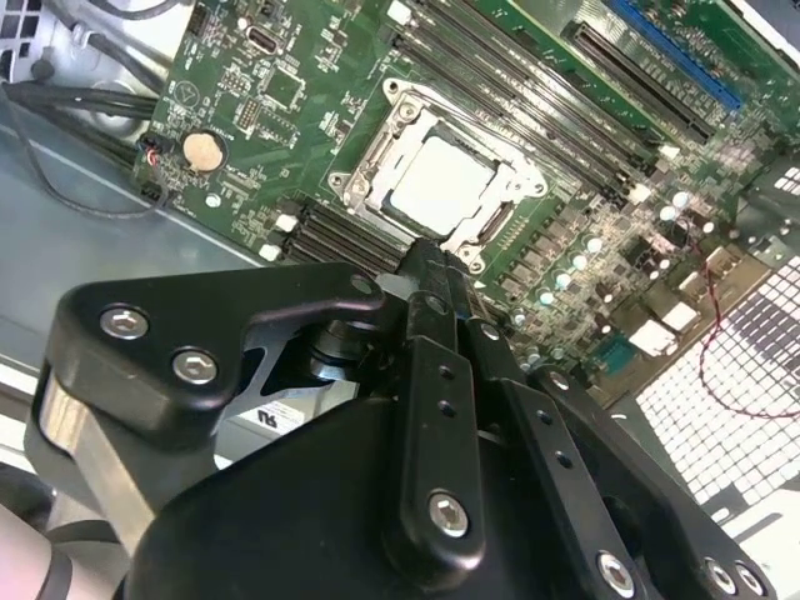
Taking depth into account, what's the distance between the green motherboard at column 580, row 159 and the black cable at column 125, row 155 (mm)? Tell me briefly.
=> About 248 millimeters apart.
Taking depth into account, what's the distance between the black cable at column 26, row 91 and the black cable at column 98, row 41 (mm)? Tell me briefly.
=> Looks like 43 millimeters.
